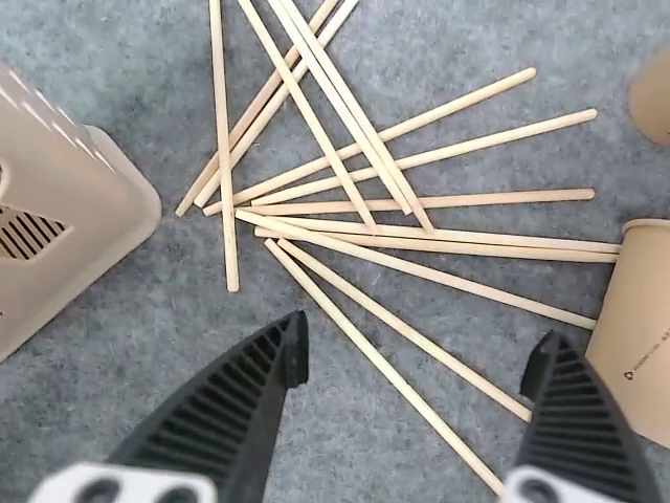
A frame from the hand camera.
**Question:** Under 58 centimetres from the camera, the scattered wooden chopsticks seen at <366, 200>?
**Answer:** Yes

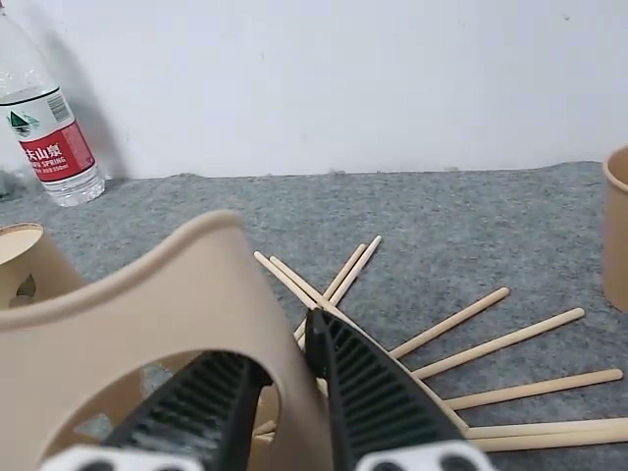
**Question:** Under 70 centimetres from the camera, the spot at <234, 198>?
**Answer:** Yes

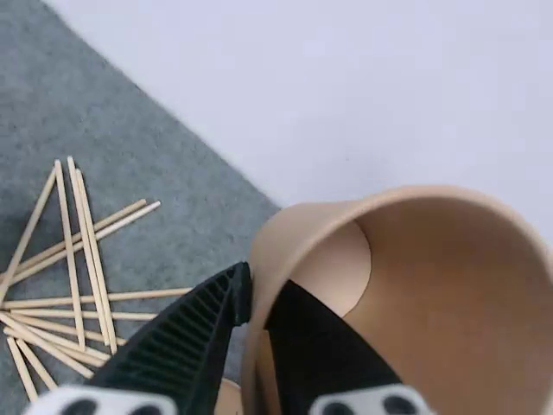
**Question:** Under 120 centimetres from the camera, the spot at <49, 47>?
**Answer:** Yes

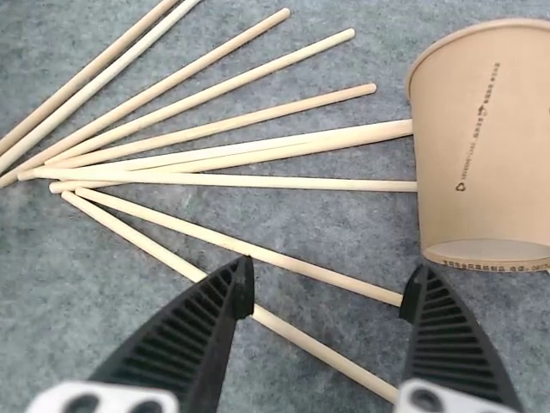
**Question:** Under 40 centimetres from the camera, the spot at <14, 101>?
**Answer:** Yes

